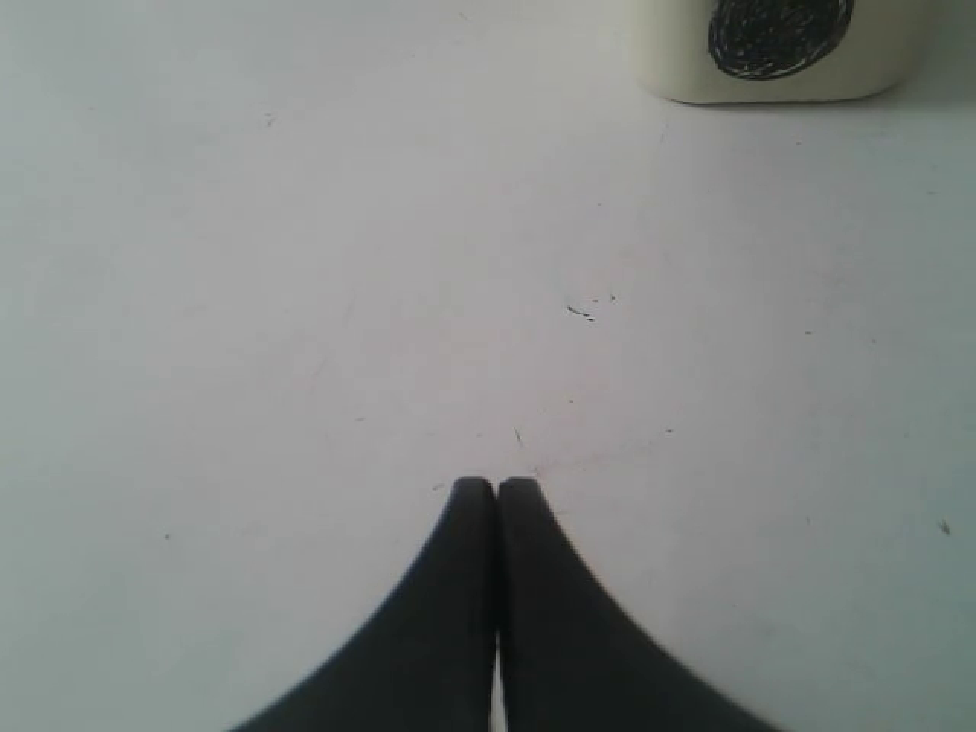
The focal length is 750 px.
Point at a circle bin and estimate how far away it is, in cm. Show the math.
Location: (776, 48)
Edges: (633, 51), (918, 51)
Apparent size = 918 - 633 = 285 px
Real size ≈ 14.8 cm
Distance = focal length * real size / apparent size = 750 * 14.8 / 285 = 38.9 cm
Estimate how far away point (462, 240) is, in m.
0.367
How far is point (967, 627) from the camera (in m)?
0.218
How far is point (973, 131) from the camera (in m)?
0.390
